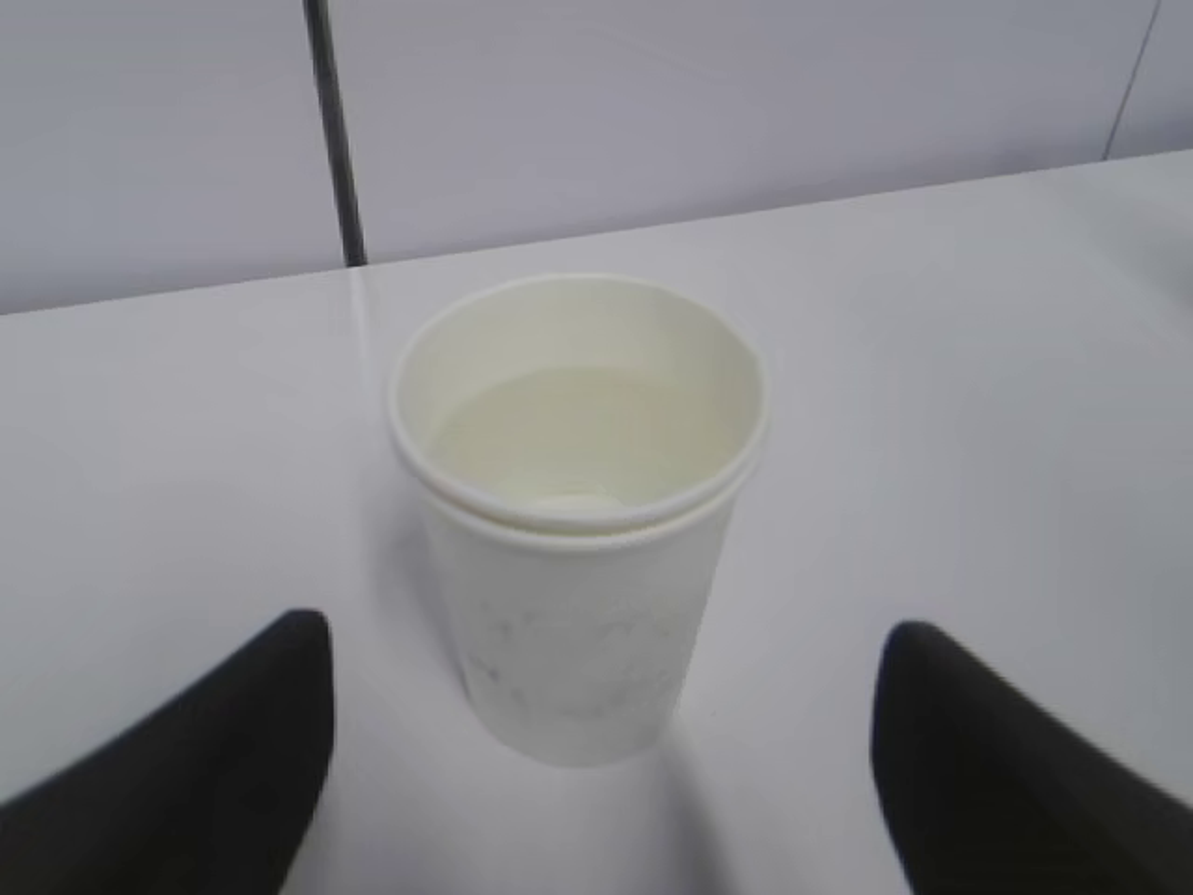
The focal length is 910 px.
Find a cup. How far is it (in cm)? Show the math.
Location: (578, 414)
Endpoints: (477, 710), (621, 279)
Size in pixels = √((621 − 477)² + (710 − 279)²) = 454 px
Physical size ≈ 10.0 cm
Depth = focal length × physical size / size in pixels = 910 × 10.0 / 454 = 20.0 cm
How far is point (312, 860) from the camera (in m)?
0.182
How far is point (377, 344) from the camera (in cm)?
32.8
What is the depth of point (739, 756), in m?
0.202
